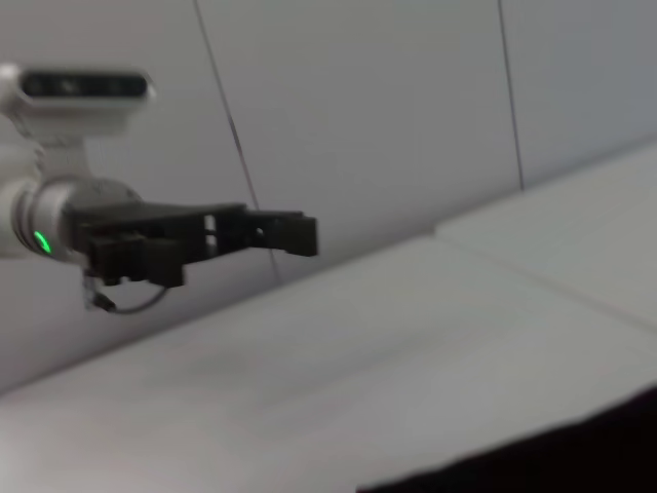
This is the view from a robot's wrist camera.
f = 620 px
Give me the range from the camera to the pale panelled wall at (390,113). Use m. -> Roughly 0.857 m from the viewpoint.
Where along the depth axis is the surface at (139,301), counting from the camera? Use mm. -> 829 mm from the camera.
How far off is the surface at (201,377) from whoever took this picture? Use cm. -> Maybe 65.1 cm.
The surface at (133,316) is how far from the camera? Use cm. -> About 83.5 cm.
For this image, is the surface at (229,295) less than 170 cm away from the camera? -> yes
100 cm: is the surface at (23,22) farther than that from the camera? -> no
